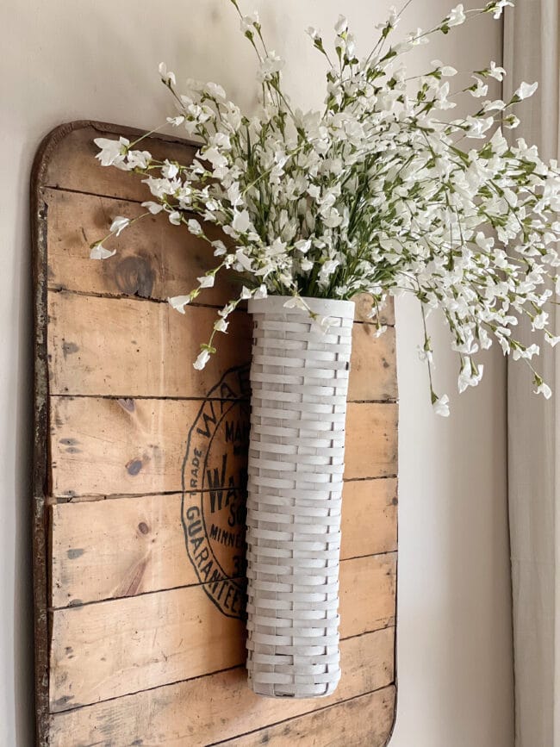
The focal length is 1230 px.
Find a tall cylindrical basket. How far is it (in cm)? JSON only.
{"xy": [295, 493], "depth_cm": 140.4}
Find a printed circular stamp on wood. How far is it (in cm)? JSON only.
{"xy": [219, 491], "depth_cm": 145.3}
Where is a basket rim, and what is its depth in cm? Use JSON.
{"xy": [310, 301], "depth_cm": 140.0}
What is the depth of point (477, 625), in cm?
186.5
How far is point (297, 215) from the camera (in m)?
1.420
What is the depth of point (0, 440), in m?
1.294
